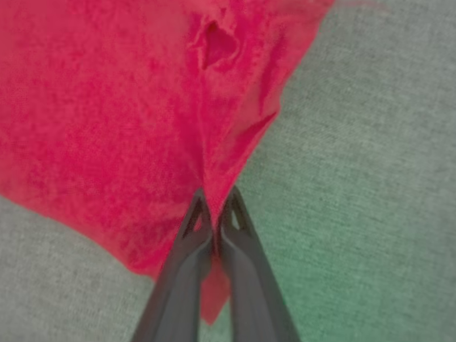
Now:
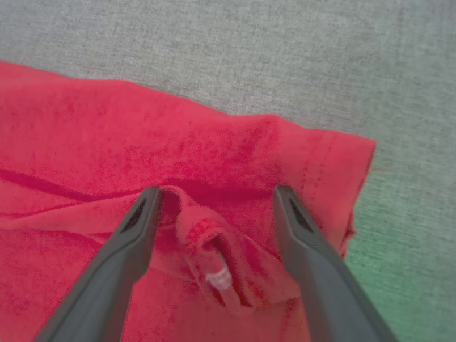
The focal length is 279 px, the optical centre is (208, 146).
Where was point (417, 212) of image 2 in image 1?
[352, 191]
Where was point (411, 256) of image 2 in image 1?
[341, 233]
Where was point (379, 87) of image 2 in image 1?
[332, 57]
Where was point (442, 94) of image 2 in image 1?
[395, 69]
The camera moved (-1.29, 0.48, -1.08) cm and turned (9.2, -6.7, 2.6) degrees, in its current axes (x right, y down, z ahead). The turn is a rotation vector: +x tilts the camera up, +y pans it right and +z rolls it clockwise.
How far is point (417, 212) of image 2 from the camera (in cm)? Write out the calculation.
Match in image 1: (352, 191)
Lens distortion: too large to triangulate
Depth ≈ 10.3 cm
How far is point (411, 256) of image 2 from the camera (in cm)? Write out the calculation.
Match in image 1: (341, 233)
Lens distortion: too large to triangulate
Depth ≈ 10.0 cm
